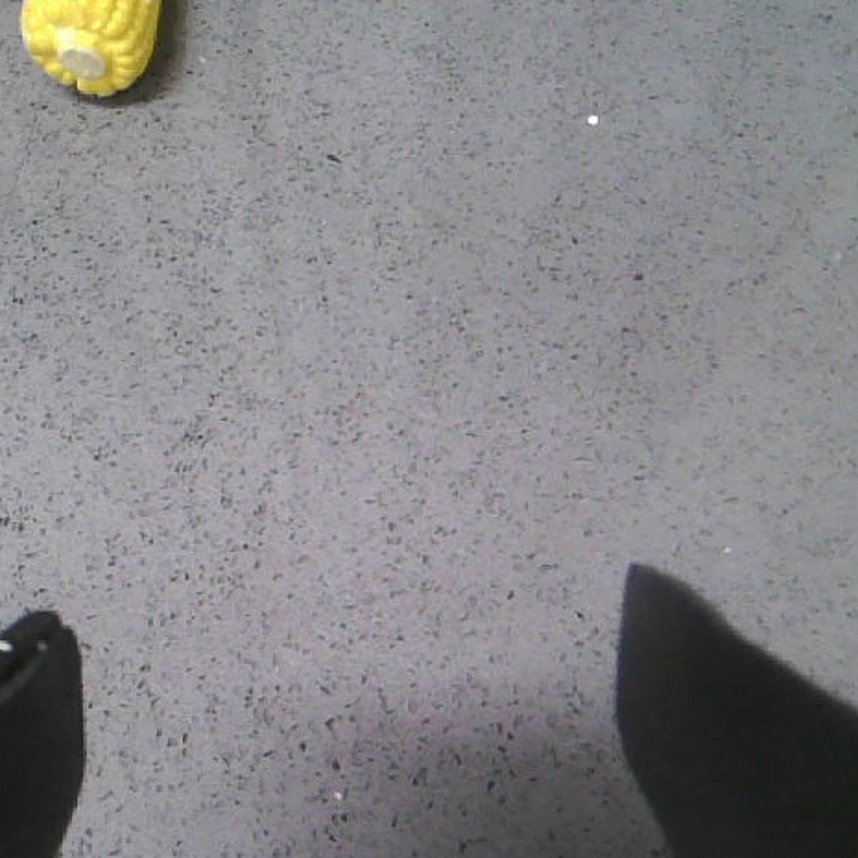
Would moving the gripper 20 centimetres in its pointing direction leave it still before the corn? yep
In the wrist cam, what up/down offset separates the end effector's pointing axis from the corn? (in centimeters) 8.3 centimetres up
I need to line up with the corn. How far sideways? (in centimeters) 9.8 centimetres to the left
